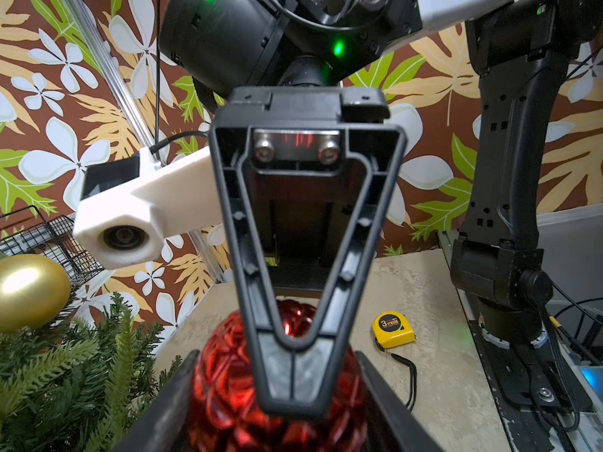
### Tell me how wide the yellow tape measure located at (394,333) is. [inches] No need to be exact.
About 2 in

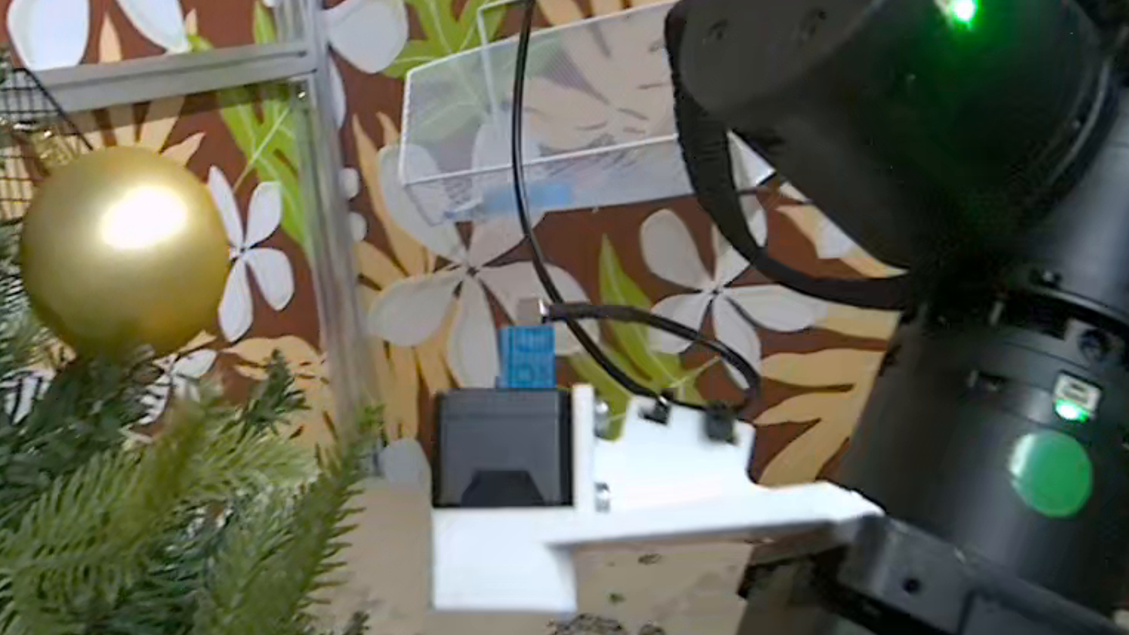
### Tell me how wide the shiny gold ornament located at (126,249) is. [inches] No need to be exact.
About 2 in

